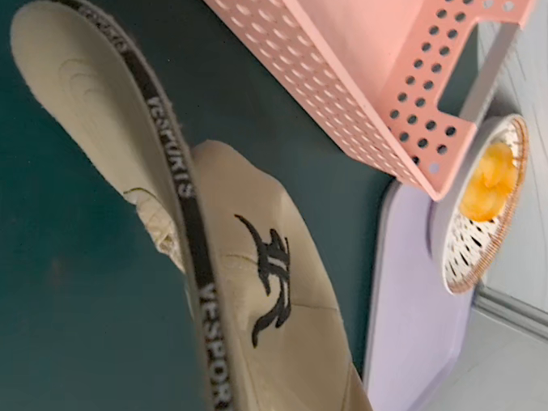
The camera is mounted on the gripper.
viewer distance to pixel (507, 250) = 0.818 meters.
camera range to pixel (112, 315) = 0.306 meters.
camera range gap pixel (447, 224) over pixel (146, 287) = 0.255 meters.
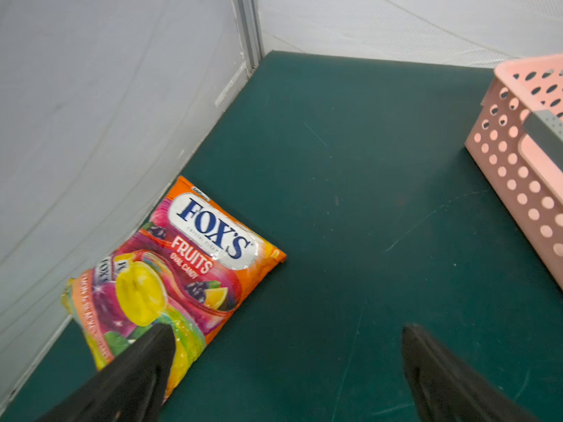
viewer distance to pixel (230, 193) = 0.268 meters.
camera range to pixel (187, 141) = 0.376 meters.
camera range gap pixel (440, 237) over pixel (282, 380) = 0.039 meters.
